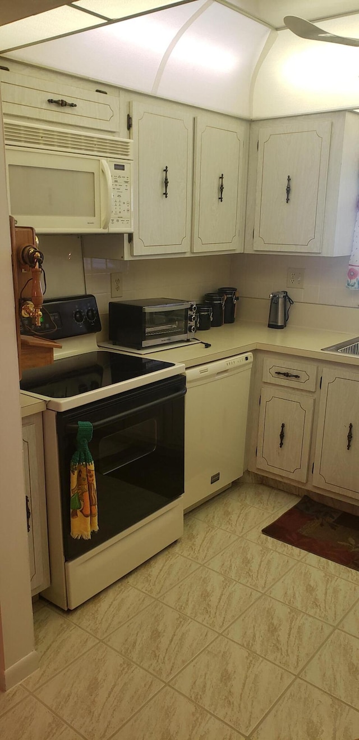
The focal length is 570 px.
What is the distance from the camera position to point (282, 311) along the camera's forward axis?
3.52m

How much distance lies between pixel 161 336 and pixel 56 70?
4.18 ft

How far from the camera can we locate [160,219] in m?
2.82

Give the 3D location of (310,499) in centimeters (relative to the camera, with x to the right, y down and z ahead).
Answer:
(75, 74, 323)

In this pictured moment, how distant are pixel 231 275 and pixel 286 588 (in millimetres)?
2152

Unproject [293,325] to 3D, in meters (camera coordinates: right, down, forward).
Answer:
(0.73, -0.29, 3.64)

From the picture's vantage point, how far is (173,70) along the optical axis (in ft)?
9.00

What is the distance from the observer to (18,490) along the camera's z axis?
180 centimetres

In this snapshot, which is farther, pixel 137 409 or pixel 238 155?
pixel 238 155

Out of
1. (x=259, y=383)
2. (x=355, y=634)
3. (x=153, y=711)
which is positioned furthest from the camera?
(x=259, y=383)

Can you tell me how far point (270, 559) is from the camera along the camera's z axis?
2633 millimetres

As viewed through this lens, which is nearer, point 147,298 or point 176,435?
point 176,435

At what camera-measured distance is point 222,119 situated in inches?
122

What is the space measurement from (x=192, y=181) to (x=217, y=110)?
1.41 feet

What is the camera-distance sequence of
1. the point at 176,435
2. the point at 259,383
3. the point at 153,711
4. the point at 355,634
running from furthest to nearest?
1. the point at 259,383
2. the point at 176,435
3. the point at 355,634
4. the point at 153,711

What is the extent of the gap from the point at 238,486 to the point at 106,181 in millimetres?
1898

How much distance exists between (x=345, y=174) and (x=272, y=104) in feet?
1.93

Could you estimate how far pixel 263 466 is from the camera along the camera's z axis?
3.27 metres

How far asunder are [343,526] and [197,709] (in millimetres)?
1414

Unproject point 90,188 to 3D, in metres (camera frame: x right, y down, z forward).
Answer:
(-0.37, -0.76, 2.39)

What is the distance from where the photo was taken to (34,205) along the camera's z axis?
2.18 metres

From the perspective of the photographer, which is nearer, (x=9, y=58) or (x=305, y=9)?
(x=9, y=58)

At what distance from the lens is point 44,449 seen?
2090 millimetres
